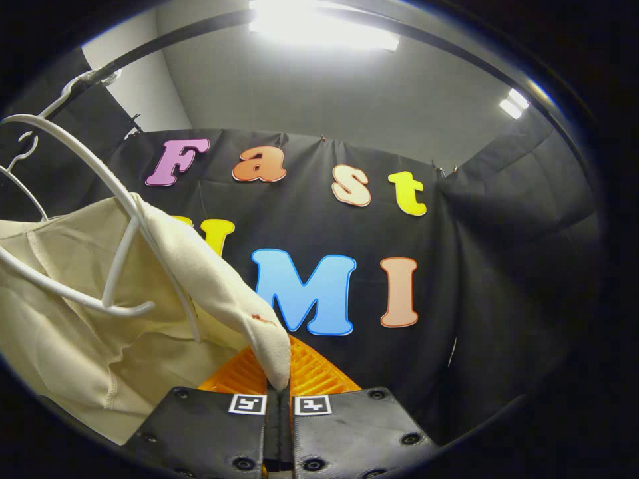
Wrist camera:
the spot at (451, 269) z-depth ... 737 mm
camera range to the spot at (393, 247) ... 772 mm
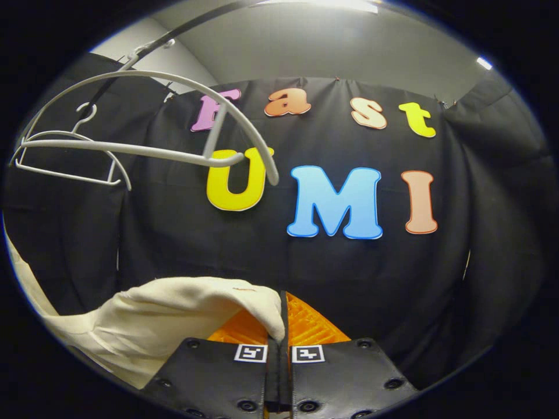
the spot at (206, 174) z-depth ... 765 mm
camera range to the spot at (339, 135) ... 703 mm
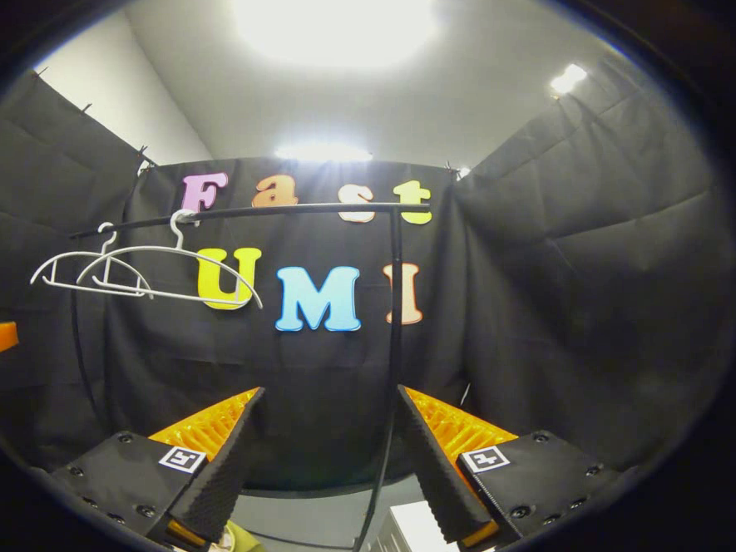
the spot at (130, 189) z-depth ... 942 mm
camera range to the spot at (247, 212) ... 420 mm
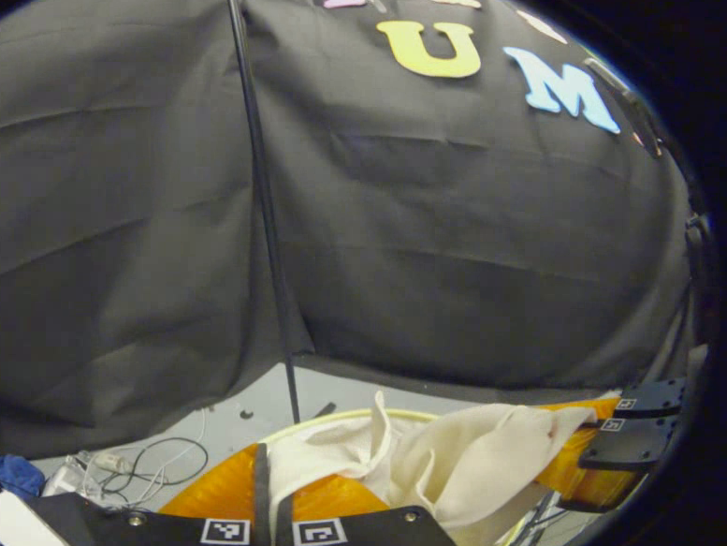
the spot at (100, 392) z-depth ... 496 mm
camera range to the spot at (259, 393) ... 838 mm
